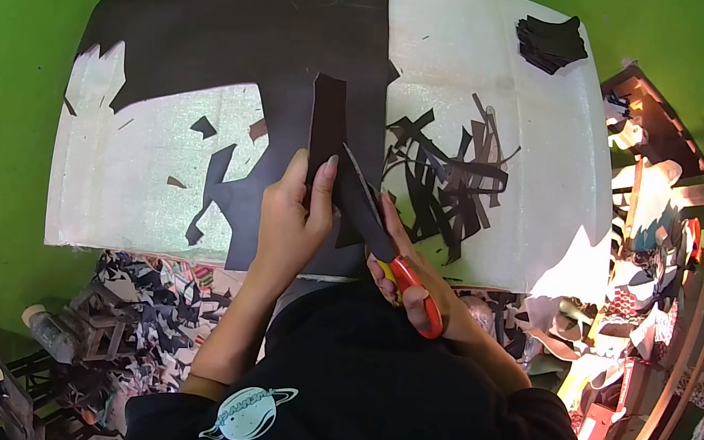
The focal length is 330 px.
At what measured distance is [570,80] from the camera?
515 millimetres

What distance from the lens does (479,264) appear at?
50.8cm

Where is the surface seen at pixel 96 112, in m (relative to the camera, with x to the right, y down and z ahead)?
(-0.516, -0.231, 0.493)

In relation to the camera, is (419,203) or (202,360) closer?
(202,360)

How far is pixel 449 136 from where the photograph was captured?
20.14 inches

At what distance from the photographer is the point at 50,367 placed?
0.821 meters

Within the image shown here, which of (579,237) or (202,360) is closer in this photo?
(202,360)

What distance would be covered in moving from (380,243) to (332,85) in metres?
0.141

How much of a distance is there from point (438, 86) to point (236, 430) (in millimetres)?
553

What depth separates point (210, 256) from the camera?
19.49 inches

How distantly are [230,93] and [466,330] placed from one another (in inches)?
19.85

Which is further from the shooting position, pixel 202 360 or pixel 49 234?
pixel 49 234

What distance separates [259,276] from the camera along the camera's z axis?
0.905 feet

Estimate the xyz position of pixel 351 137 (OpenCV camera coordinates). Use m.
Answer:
(0.002, -0.130, 0.505)

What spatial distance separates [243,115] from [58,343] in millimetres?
1001

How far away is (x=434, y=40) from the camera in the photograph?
0.517 metres

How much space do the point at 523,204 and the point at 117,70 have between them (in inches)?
32.53

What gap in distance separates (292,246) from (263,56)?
1.331 feet

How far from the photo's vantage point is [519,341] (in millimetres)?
1198

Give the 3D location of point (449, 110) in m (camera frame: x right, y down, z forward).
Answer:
(0.170, -0.183, 0.514)

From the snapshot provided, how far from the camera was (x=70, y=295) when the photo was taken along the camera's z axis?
1029 mm
